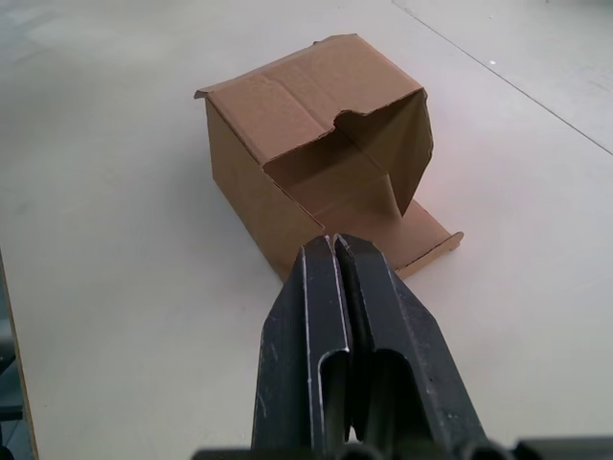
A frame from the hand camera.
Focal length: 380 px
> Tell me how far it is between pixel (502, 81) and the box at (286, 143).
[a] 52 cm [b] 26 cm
b
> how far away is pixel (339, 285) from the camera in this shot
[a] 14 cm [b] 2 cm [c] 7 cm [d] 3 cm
c
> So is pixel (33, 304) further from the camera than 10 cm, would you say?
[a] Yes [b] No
a
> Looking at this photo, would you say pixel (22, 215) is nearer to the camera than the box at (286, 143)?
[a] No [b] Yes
a
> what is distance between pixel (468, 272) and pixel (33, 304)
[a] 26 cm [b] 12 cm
a
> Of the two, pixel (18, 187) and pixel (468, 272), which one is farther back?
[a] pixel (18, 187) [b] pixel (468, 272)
a
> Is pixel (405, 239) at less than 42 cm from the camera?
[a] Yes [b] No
a
